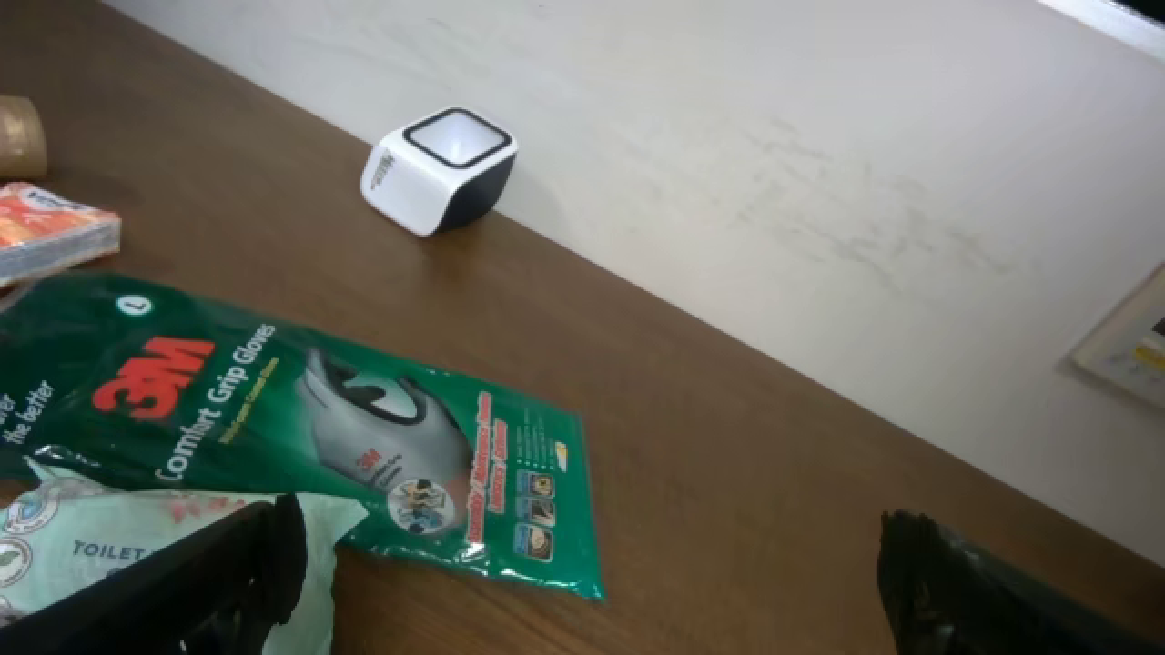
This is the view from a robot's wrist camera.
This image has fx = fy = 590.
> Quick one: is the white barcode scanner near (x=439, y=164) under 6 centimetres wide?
no
